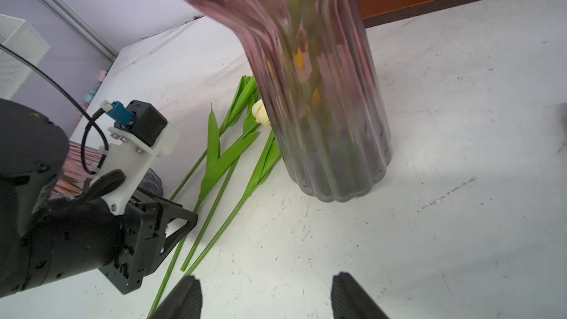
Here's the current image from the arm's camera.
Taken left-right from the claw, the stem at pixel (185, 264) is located 9.6 centimeters left.
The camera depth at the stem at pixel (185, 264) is 27.3 centimeters.
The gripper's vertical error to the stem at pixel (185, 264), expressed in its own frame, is 14.3 centimeters down.
